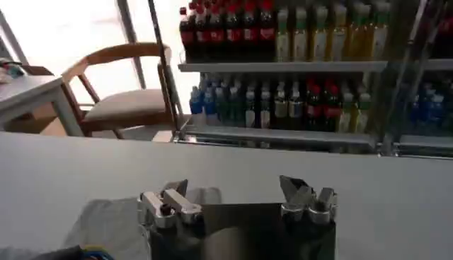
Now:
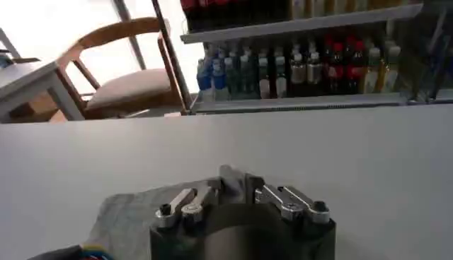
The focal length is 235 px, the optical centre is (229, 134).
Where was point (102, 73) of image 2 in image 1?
[104, 88]
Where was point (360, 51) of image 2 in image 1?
[336, 94]
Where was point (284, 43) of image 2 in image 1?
[271, 80]
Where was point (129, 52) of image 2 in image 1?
[131, 69]
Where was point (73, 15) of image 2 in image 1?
[84, 32]
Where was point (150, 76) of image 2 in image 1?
[147, 97]
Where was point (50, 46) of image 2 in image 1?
[58, 57]
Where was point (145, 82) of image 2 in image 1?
[142, 101]
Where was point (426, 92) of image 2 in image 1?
[391, 136]
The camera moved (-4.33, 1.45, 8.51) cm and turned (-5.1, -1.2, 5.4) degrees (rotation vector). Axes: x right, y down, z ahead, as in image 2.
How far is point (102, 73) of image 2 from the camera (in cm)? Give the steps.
Match in image 1: (104, 88)
Lens distortion: small
Corrected for the turn = (104, 88) rotated by (5.1, 1.2, -5.4) degrees = (103, 78)
Parallax in y = 78 - 73 = 5 px, too small to triangulate
Depth: about 196.8 cm
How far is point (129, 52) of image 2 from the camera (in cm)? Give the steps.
Match in image 1: (131, 69)
Lens distortion: small
Corrected for the turn = (131, 69) rotated by (5.1, 1.2, -5.4) degrees = (127, 56)
Parallax in y = 56 - 52 = 4 px, too small to triangulate
Depth: about 181.8 cm
